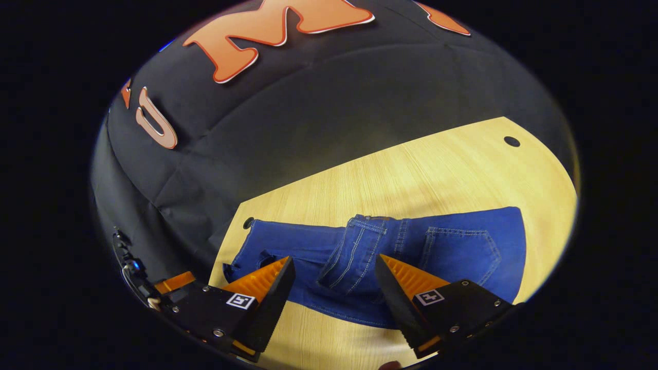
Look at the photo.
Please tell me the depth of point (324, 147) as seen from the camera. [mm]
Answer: Depth: 420 millimeters.
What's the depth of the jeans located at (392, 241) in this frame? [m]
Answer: It's about 0.201 meters away.
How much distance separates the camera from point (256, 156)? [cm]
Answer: I'd estimate 42.9 centimeters.
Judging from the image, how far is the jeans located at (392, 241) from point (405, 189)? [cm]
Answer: Roughly 15.5 centimeters in a straight line.
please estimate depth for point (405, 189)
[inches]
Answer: Point (405, 189) sits about 12.3 inches away.
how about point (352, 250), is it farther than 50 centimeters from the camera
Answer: no
